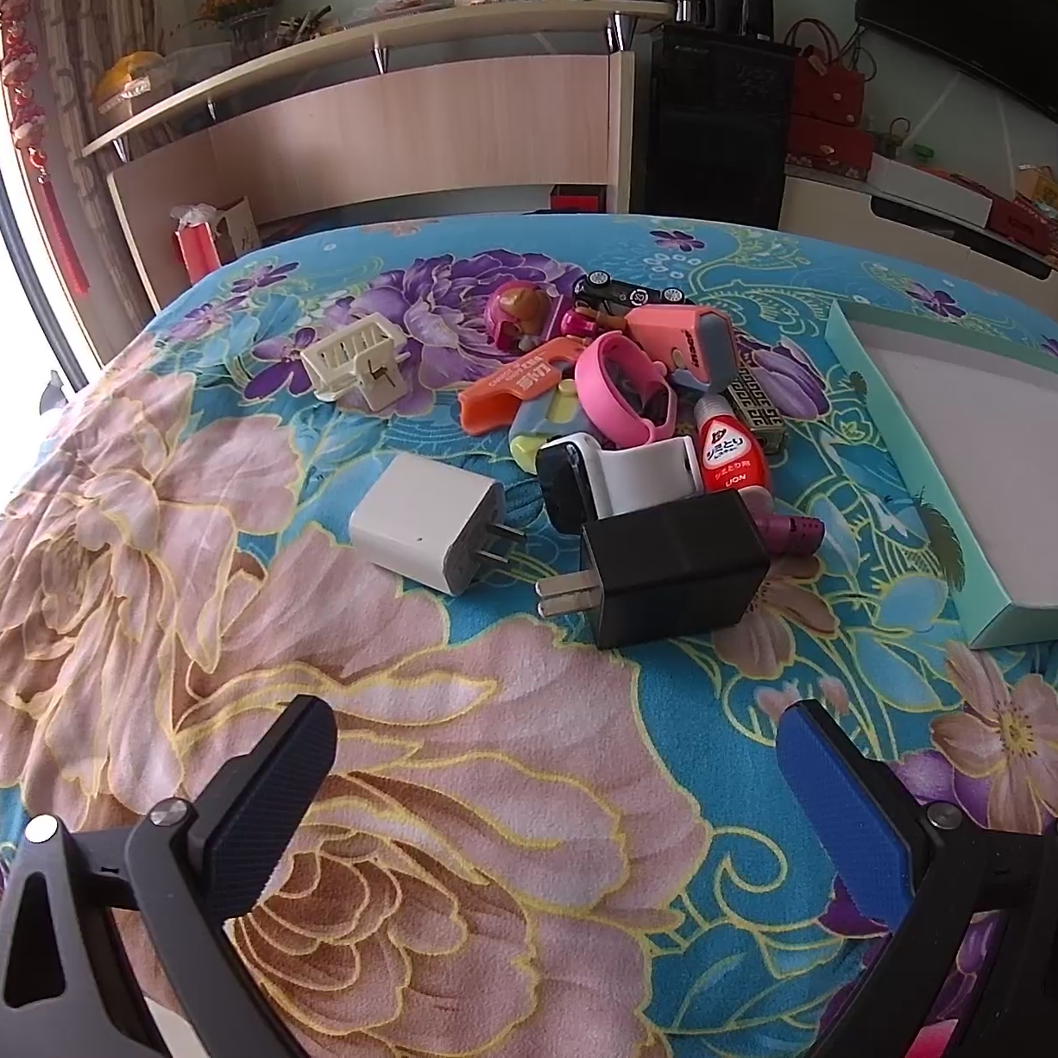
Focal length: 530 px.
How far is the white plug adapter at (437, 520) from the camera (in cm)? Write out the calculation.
True size ≈ 4.3 cm
Edge pixels: (412, 580), (461, 468)
Size in pixels = √((461 − 412)² + (580 − 468)²) = 122 px
Depth = focal length × true size ÷ size in pixels = 530 × 4.3 ÷ 122 = 18.7 cm
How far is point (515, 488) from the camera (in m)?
0.214
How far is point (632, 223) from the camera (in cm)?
40.3
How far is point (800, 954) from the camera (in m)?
0.103
